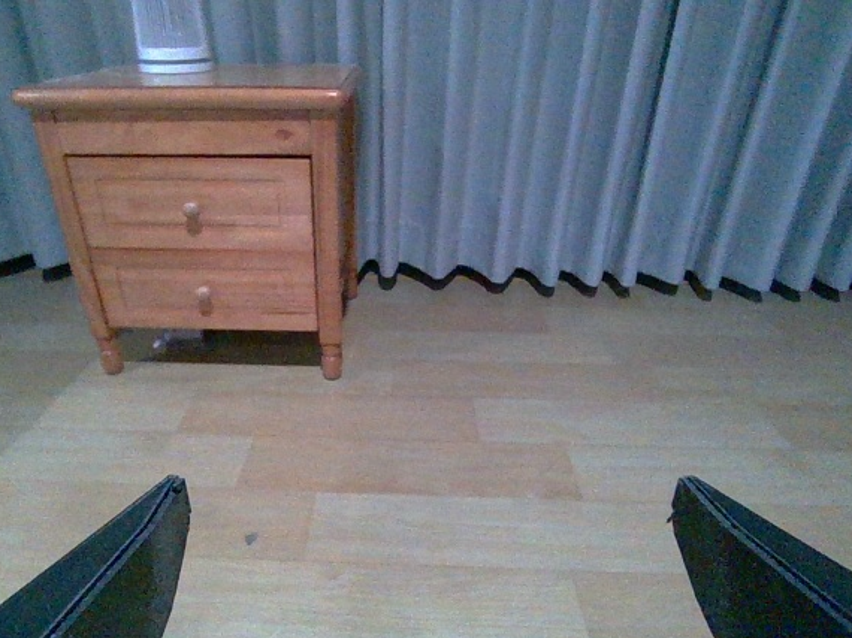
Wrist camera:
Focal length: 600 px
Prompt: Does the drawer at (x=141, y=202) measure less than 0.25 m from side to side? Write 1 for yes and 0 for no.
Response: 1

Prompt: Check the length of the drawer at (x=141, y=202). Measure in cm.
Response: Probably 36 cm.

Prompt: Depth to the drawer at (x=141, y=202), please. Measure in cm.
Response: About 90 cm.

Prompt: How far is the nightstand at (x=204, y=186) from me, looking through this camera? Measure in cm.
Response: Around 89 cm.

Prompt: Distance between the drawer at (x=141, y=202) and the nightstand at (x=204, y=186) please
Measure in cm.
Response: 10 cm or so.

